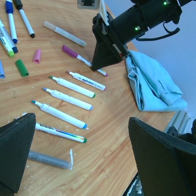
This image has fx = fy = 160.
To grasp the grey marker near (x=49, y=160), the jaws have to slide left.
